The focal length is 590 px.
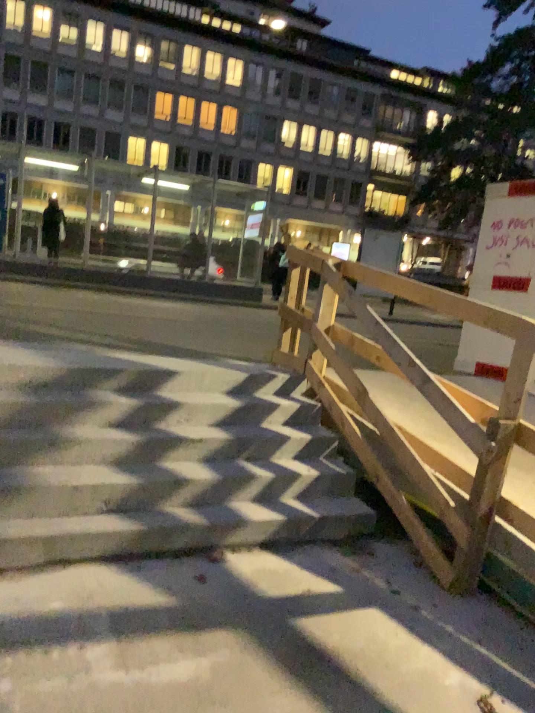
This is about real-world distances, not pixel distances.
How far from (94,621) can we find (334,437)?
2283 millimetres

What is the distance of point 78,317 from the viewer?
471cm

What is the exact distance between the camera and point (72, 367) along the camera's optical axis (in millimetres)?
4125

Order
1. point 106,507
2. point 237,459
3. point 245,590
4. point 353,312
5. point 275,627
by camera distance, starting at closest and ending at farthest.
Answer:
point 275,627, point 245,590, point 106,507, point 237,459, point 353,312

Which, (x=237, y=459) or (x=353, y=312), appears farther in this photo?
(x=353, y=312)

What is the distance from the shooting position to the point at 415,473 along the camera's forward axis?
3695 millimetres

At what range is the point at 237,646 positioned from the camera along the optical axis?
263 cm

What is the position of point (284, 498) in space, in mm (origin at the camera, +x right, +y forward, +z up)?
(114, 3779, -960)

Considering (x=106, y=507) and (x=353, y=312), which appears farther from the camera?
(x=353, y=312)

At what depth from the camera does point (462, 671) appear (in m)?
2.62

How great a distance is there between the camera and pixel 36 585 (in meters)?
2.84

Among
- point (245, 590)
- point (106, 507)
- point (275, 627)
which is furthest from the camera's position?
point (106, 507)

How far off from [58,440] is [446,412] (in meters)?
2.33

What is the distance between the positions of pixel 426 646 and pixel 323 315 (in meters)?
2.58

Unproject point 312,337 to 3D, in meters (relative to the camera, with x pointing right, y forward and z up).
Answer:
(0.37, 4.76, 0.09)

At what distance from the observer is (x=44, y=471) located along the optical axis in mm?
3436

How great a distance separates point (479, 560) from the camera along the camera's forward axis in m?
3.24

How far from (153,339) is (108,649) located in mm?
2679

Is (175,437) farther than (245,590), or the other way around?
(175,437)

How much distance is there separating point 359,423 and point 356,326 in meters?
0.71

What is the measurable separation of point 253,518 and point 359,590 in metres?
0.75

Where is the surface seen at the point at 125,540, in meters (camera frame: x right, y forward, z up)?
(-0.76, 3.19, -1.04)

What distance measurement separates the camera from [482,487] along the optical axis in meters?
3.11
